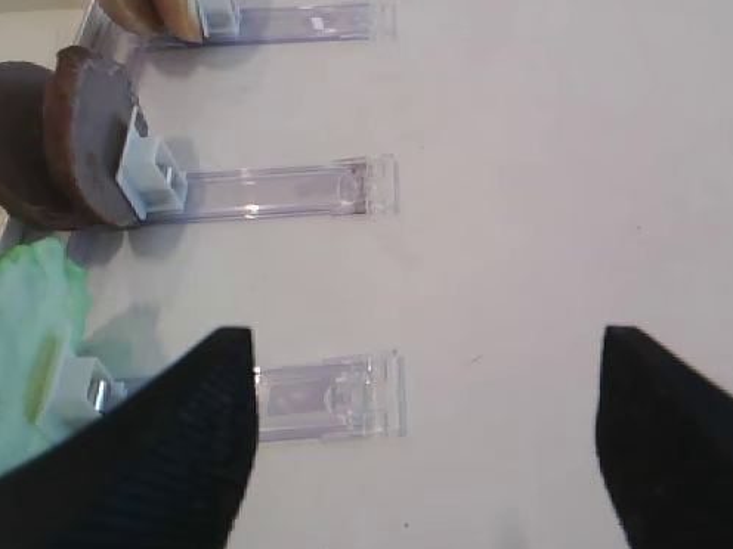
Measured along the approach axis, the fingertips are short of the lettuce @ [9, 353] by 0.134 metres.
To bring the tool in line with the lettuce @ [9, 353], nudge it left.
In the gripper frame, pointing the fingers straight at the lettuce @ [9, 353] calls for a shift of 0.157 metres left and 0.078 metres down.
